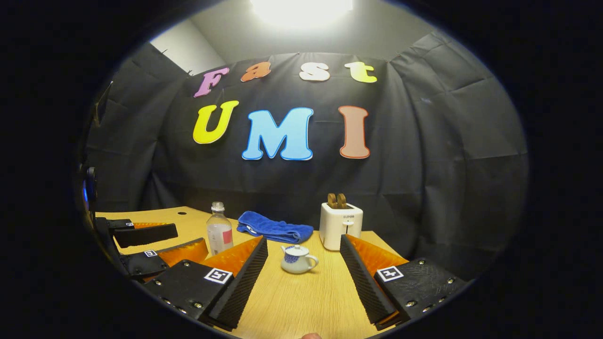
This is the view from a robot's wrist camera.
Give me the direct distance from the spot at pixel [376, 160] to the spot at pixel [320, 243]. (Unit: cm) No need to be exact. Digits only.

50

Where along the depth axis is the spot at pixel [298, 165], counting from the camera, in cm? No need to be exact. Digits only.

69

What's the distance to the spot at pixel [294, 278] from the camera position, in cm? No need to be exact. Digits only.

28

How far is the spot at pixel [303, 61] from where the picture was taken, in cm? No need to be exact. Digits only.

77

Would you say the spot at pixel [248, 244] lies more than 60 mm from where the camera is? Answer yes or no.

Yes.

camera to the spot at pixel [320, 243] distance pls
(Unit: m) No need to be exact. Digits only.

0.51

